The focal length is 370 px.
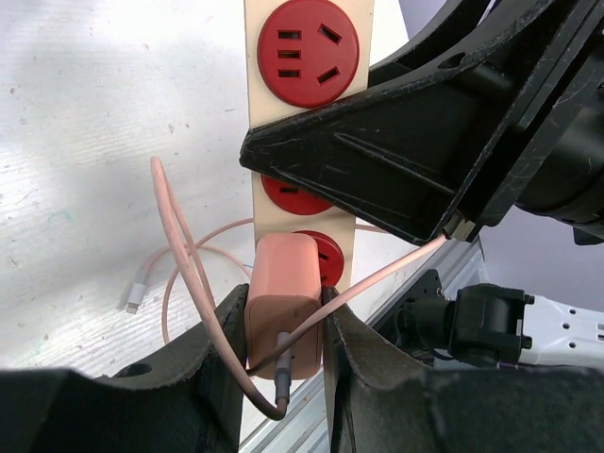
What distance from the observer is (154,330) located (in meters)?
0.272

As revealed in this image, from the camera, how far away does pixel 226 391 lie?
100mm

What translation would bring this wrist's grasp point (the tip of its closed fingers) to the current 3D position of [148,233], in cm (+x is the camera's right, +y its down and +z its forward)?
(-11.2, -2.1, 12.8)

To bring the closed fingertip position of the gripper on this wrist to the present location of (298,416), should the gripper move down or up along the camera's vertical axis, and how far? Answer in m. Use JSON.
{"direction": "down", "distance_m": 0.159}

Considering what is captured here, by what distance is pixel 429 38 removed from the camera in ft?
0.522

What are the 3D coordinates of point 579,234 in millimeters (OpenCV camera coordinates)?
(158, 3, 211)

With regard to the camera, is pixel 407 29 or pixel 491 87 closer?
pixel 491 87

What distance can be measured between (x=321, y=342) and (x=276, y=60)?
100 millimetres

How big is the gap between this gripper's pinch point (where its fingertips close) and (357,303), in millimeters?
309

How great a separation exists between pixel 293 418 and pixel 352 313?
11.43 inches

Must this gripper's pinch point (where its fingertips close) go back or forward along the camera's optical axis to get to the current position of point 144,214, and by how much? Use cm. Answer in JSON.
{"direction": "forward", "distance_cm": 12.6}

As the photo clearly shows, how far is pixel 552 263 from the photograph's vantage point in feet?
2.088

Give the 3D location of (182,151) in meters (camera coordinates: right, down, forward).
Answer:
(-0.103, -0.064, 0.300)

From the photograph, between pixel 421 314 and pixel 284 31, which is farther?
pixel 421 314

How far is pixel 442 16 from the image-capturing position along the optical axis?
0.529ft

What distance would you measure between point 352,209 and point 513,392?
0.368 feet

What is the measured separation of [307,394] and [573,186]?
12.11 inches

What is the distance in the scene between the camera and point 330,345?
10.5 cm

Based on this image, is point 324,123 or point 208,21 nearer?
point 324,123

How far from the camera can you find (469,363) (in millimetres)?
405

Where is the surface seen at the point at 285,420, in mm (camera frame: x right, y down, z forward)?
(-22, 181, 347)

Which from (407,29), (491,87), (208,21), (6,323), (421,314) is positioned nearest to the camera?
(491,87)

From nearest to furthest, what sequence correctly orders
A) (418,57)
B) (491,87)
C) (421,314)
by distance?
1. (491,87)
2. (418,57)
3. (421,314)

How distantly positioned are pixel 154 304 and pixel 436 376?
271 mm

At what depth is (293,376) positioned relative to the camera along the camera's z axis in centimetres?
13.1

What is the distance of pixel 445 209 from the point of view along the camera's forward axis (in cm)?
13.5

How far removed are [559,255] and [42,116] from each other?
0.727 meters
